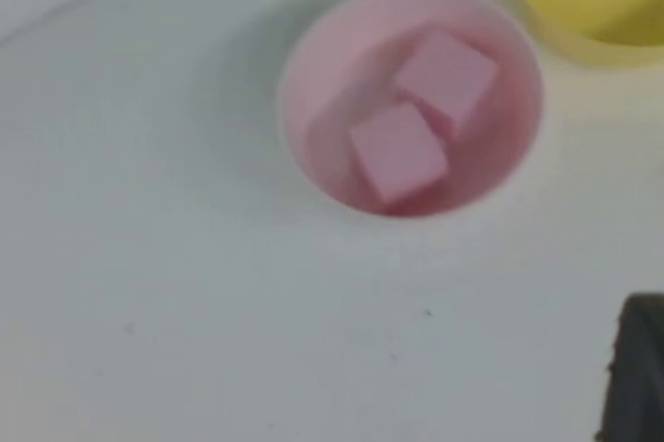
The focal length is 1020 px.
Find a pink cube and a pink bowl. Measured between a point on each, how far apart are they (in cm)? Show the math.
Pink cube: pixel (398, 152), depth ≈ 47.7 cm
Pink bowl: pixel (339, 71), depth ≈ 51.2 cm
Gap across the image ≈ 4.8 cm
Depth gap = 51.2 − 47.7 = 3.5 cm
Distance = √(gap across the image² + depth gap²) = √(4.8² + 3.5²) = 5.9 cm
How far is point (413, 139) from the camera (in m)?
0.478
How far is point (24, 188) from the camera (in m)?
0.507
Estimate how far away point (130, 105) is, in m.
0.523
